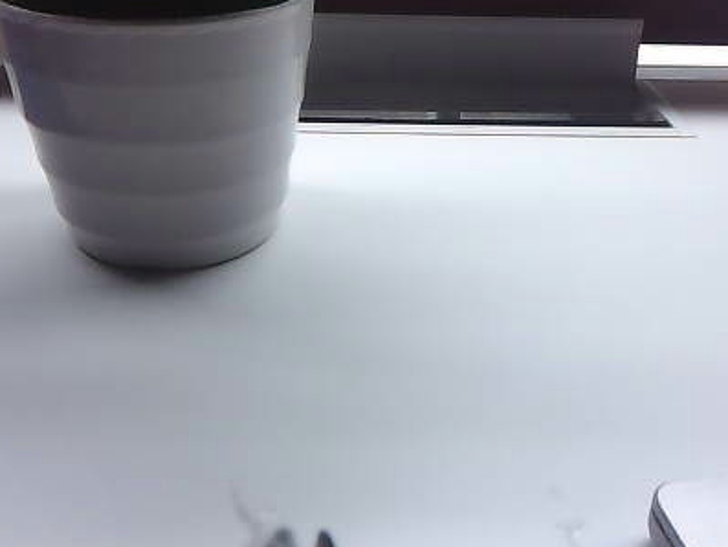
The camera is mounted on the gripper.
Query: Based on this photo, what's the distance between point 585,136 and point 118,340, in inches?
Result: The distance is about 14.5 in.
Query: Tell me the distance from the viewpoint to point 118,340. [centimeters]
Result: The depth is 38.8 cm.
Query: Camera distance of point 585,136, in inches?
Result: Roughly 23.5 in from the viewpoint.
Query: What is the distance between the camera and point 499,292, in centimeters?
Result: Roughly 42.5 cm.
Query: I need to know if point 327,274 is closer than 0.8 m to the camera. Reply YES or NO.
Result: YES
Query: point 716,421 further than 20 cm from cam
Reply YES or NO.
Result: YES
